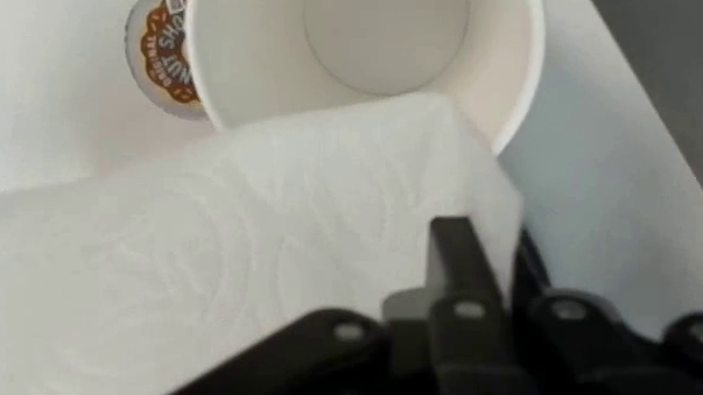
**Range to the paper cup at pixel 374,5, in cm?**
Estimated at 32.1 centimetres.

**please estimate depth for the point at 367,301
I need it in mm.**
Roughly 179 millimetres from the viewpoint.

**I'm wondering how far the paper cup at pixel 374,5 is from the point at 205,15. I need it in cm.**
~9.7 centimetres

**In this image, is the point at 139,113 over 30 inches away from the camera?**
no

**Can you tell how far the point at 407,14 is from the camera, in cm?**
Close to 32.0 centimetres.

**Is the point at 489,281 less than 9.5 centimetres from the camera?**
no

